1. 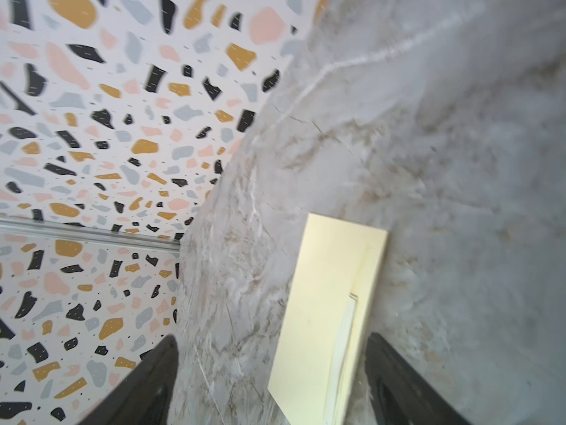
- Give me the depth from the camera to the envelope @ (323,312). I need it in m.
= 0.262
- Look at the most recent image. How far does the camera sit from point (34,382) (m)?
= 0.518
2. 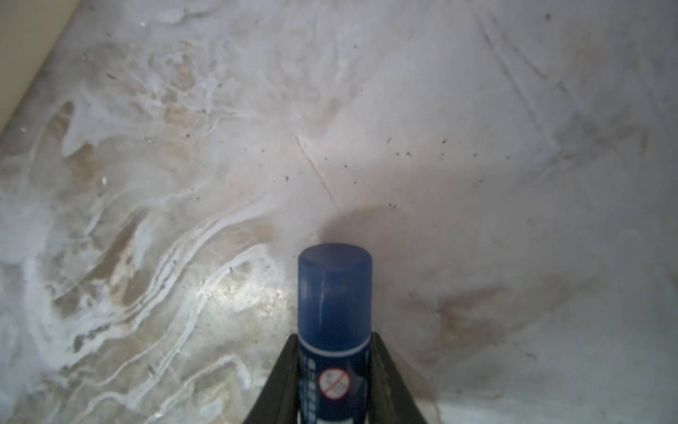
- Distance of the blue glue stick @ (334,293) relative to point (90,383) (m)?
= 0.137
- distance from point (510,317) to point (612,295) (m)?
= 0.035
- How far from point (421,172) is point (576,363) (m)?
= 0.091
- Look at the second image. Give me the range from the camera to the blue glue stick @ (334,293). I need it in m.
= 0.072
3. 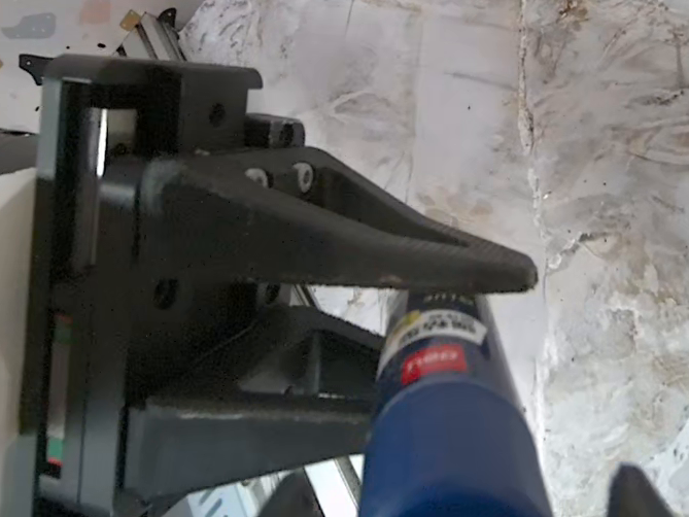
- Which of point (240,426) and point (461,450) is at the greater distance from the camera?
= point (240,426)
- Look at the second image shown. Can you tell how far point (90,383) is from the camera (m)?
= 0.115
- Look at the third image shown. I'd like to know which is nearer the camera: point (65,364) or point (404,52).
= point (65,364)
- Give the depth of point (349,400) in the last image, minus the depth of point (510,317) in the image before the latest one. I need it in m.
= 0.064
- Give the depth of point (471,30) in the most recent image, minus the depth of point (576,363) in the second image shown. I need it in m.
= 0.354
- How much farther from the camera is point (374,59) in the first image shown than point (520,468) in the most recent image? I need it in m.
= 0.190
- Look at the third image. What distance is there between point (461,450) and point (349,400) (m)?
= 0.070
